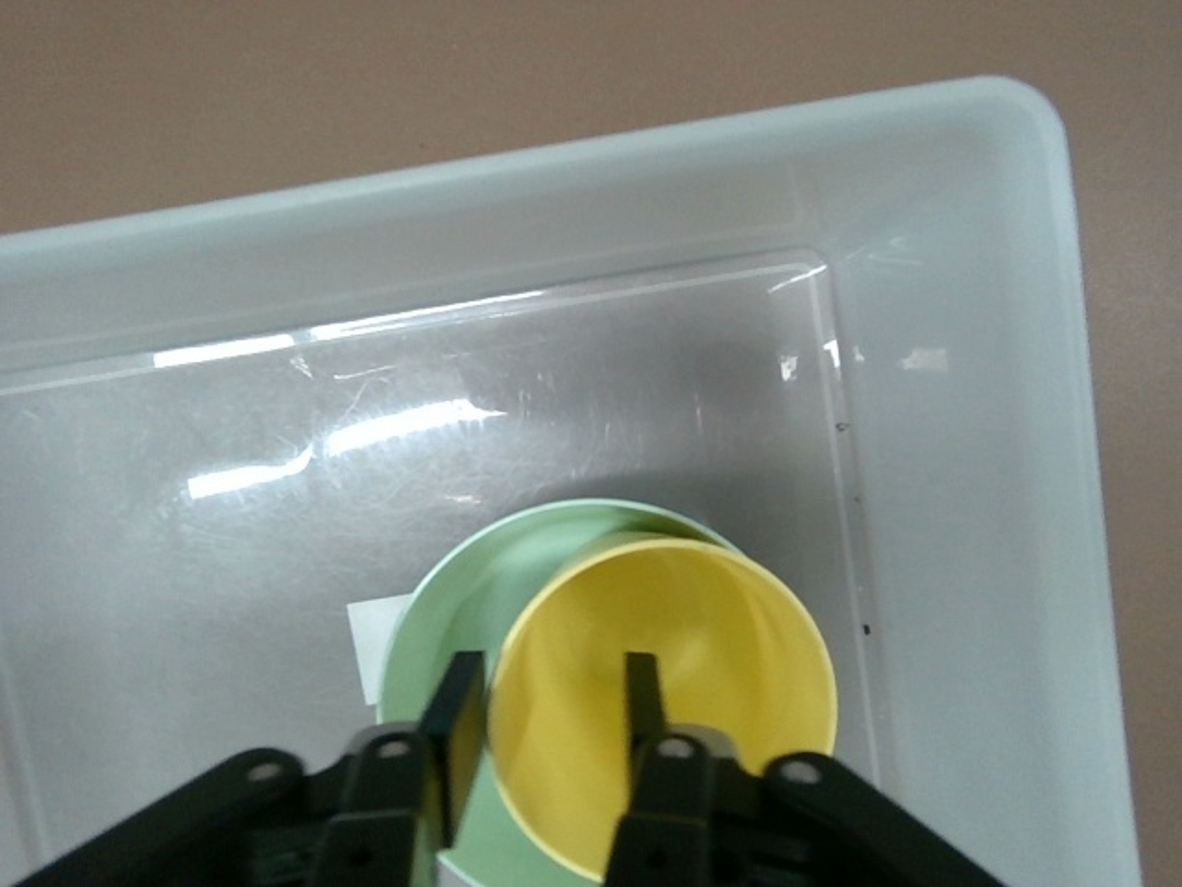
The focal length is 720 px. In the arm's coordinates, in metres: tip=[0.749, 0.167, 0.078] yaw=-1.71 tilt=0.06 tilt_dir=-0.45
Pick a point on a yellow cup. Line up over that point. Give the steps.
Yellow cup: at (741, 651)
Where the gripper would land: (558, 664)
Gap right in the image: about 0.052 m
Gap up in the image: about 0.003 m
Image right, in the arm's axes = (cos(yaw), sin(yaw)) = (cos(-1.71), sin(-1.71)) = (-0.139, -0.990)
Image up, in the arm's axes = (-sin(yaw), cos(yaw)) = (0.990, -0.139)
Move = gap right * image right + gap up * image up = 0.052 * (-0.139, -0.990) + 0.003 * (0.990, -0.139) = (-0.004, -0.052) m
New position = tip + move = (0.749, 0.167) + (-0.004, -0.052) = (0.745, 0.115) m
Distance to move = sqrt((-0.004)^2 + (-0.052)^2) = 0.052 m
Lined up to begin with (within 0.02 m)? 0.052 >= 0.02, so no
